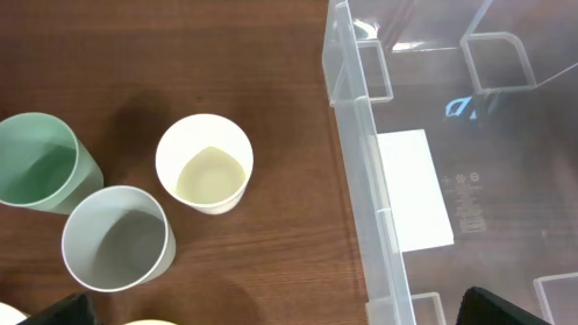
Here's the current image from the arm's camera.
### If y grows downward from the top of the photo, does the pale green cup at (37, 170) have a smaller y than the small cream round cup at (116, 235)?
yes

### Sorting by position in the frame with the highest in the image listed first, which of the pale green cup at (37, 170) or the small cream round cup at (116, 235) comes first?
the pale green cup

